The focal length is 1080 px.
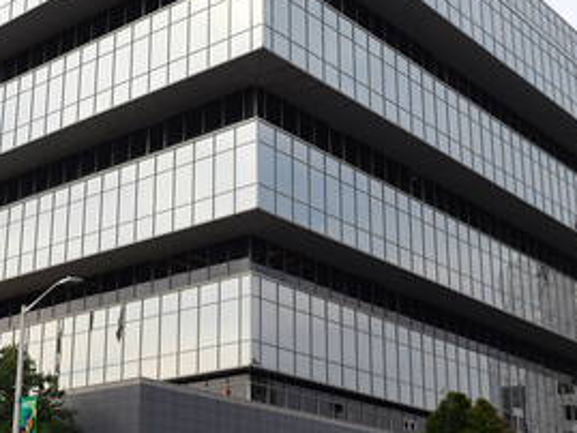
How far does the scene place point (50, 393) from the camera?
44.5m

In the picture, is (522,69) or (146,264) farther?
(522,69)

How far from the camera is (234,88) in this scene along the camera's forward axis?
196 ft

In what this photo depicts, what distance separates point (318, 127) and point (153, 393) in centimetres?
2171

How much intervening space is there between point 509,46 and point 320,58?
22.1 metres

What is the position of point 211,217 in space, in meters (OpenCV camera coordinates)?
(-4.01, 0.05, 56.12)

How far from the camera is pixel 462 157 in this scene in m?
70.2

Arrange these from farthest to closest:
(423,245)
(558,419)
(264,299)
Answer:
1. (558,419)
2. (423,245)
3. (264,299)

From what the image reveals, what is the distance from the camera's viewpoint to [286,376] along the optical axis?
56119 millimetres

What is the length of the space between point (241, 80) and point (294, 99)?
369cm

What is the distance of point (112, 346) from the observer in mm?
60424

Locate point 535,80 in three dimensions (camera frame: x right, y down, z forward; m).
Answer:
(17.59, -9.74, 78.51)

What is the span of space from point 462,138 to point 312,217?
17.1 meters

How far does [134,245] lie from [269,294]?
8.68 meters

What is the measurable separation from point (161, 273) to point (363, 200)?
12294mm

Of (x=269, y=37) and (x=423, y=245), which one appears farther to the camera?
(x=423, y=245)

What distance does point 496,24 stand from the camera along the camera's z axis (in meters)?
75.5

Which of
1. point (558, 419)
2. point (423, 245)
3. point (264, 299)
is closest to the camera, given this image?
point (264, 299)

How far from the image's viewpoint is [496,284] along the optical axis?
243ft

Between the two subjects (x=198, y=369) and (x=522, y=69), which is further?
(x=522, y=69)

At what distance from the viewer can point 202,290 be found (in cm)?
5716

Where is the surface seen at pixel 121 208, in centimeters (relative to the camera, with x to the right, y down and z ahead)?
(-948, -43, 6109)

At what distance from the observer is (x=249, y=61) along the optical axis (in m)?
56.6
